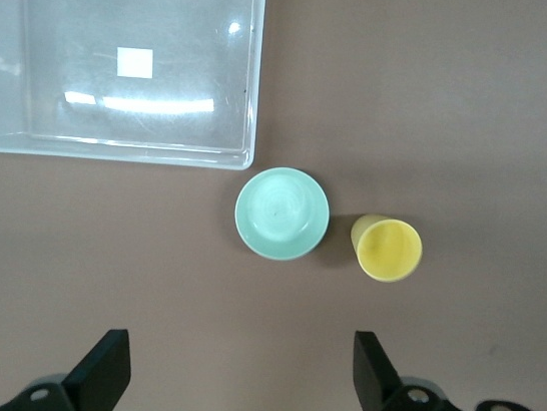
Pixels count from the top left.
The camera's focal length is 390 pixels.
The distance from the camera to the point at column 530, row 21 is 50.3 centimetres.
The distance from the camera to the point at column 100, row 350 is 12.9 centimetres.
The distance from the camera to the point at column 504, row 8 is 49.9 centimetres.
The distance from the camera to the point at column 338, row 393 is 59.3 centimetres.
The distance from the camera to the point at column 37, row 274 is 54.4 centimetres.
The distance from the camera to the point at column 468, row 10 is 49.8 centimetres.
